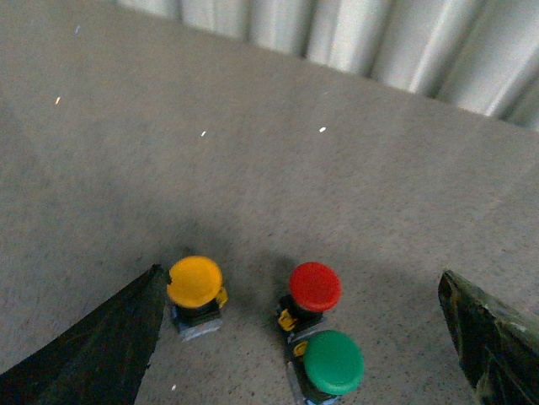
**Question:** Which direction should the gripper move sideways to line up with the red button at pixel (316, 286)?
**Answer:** right

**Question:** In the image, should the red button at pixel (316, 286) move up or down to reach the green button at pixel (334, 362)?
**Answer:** down

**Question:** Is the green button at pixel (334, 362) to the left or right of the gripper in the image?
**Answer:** right

